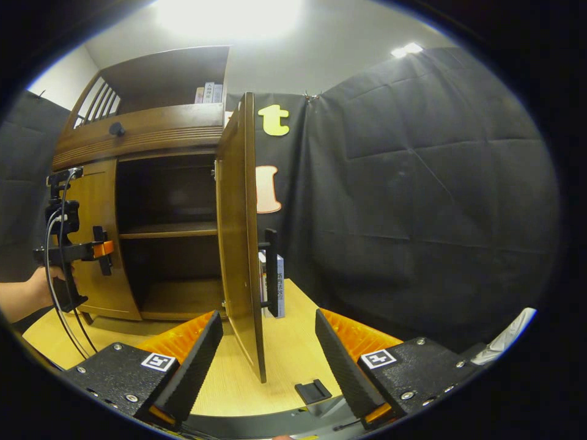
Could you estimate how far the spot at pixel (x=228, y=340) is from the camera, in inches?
17.9 inches.

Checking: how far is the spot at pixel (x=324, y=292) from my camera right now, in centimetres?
88.4 centimetres.

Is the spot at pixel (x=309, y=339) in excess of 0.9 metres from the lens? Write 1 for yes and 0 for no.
0

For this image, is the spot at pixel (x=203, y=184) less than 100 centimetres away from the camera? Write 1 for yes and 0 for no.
1

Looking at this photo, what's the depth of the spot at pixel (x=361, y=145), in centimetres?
74.7 centimetres.

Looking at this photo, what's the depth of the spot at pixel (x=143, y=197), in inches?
25.7 inches.

